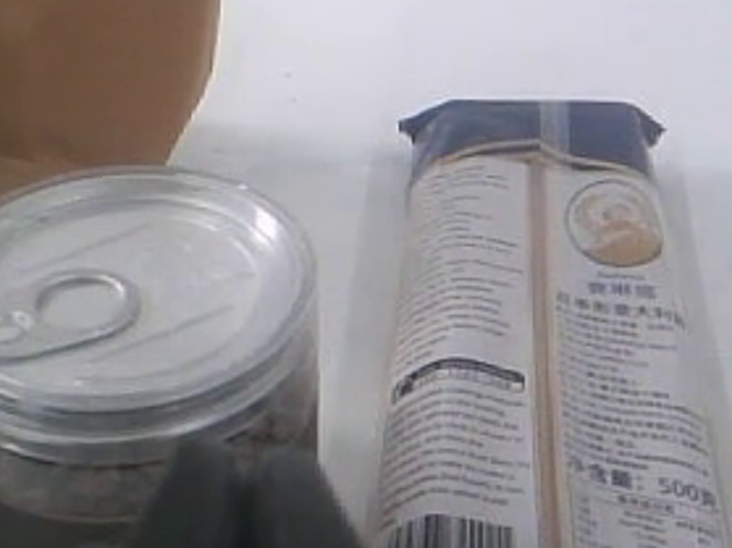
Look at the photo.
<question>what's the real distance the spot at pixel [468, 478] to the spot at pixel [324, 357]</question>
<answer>Around 9.9 centimetres.</answer>
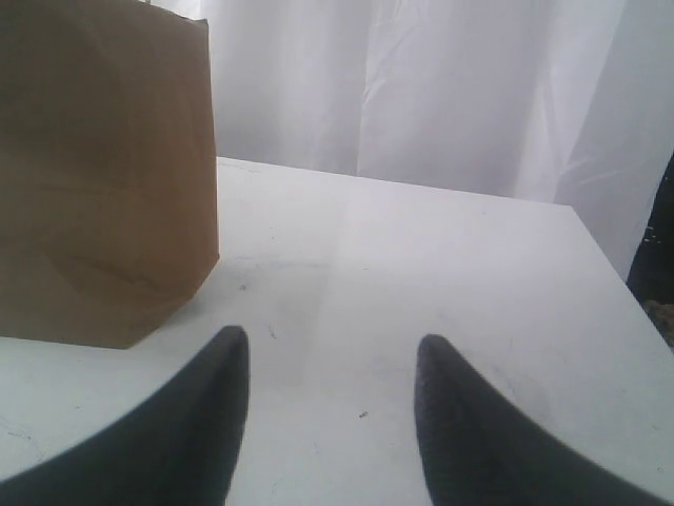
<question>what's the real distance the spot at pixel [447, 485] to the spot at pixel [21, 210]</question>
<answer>Around 35.6 centimetres.</answer>
